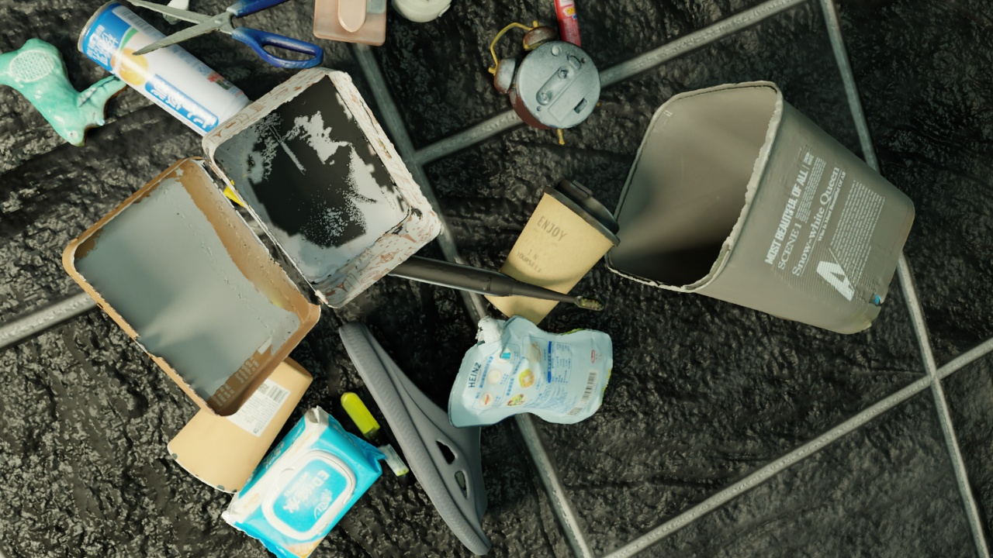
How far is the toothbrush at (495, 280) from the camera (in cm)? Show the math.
Edge pixels: (398, 265), (604, 306)
Actual size across the line of sight ≈ 19.7 cm
Apparent size = √((604 − 398)² + (306 − 265)²) = 210 px
Focal length ≈ 710 px
Depth = focal length × actual size ÷ apparent size = 710 × 19.7 ÷ 210 = 66.6 cm
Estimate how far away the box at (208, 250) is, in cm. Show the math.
Edge pixels: (128, 336), (380, 127)
Actual size across the line of sight ≈ 27.4 cm
Apparent size = √((380 − 128)² + (336 − 127)²) = 327 px
Depth = focal length × actual size ÷ apparent size = 710 × 27.4 ÷ 327 = 59.5 cm
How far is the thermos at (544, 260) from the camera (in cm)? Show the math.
Edge pixels: (598, 200), (494, 306)
Actual size across the line of sight ≈ 14.8 cm
Apparent size = √((598 − 494)² + (306 − 200)²) = 148 px
Depth = focal length × actual size ÷ apparent size = 710 × 14.8 ÷ 148 = 71.0 cm
